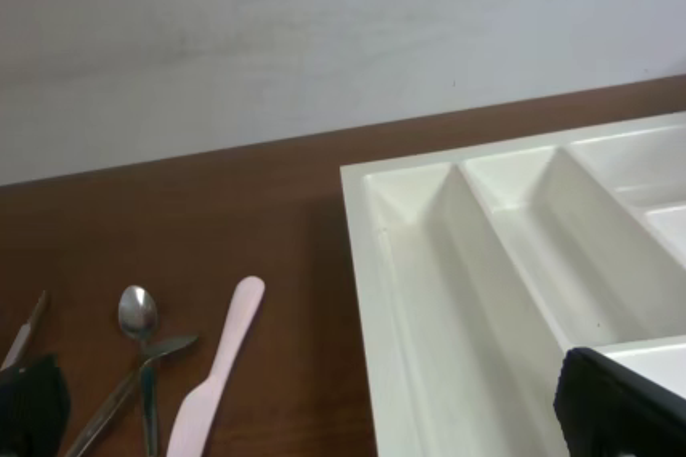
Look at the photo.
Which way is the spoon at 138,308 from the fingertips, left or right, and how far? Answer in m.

About 0.126 m left.

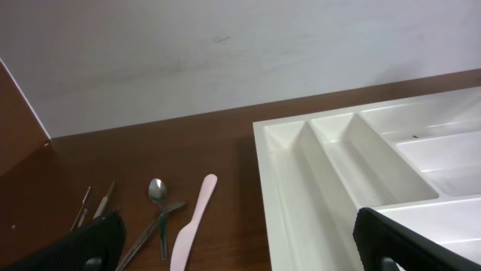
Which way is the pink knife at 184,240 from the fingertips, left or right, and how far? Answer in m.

About 0.071 m left.

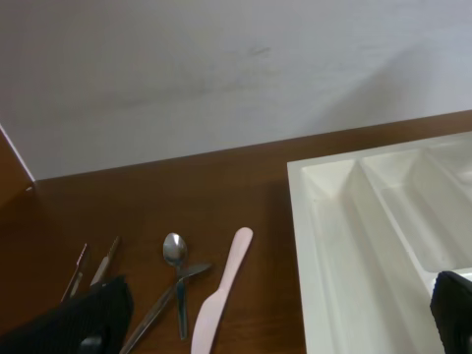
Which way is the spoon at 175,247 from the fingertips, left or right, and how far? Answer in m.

About 0.126 m left.

